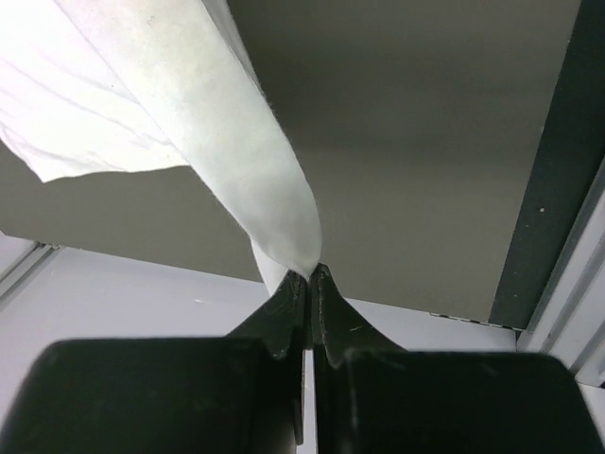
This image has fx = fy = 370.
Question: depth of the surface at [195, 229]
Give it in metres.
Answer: 0.394 m

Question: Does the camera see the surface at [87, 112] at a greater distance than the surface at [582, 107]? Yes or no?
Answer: Yes

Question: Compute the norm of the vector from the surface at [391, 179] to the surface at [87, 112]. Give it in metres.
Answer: 0.253 m

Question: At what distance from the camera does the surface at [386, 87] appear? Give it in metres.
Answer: 0.215 m

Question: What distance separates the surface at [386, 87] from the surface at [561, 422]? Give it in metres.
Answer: 0.212 m

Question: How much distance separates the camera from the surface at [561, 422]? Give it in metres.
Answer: 0.029 m

